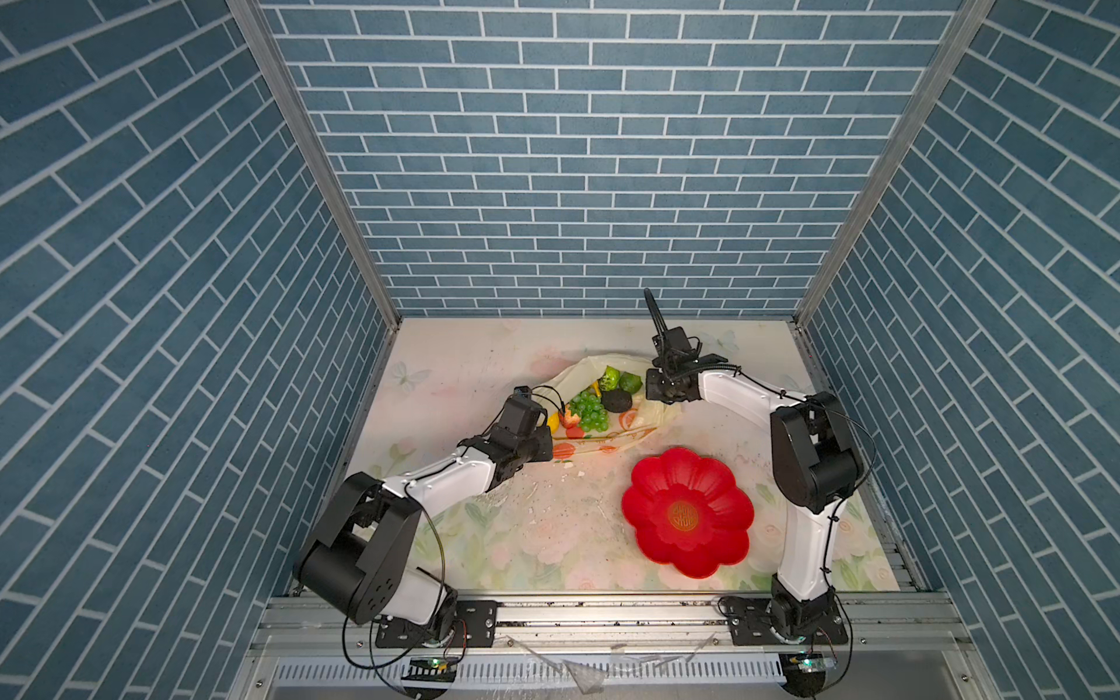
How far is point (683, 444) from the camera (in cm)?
98.4
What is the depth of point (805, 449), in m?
0.54
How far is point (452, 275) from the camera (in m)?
1.15
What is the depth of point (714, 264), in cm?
112.6
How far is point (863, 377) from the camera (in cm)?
101.0
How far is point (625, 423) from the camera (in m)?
1.01
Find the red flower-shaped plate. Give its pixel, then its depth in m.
(686, 510), 0.880 m
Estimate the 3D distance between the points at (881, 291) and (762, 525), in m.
0.58
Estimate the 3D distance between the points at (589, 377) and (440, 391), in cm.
38.8
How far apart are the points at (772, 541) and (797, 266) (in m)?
0.71
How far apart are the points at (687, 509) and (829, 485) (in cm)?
39.0
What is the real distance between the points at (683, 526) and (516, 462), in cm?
39.0
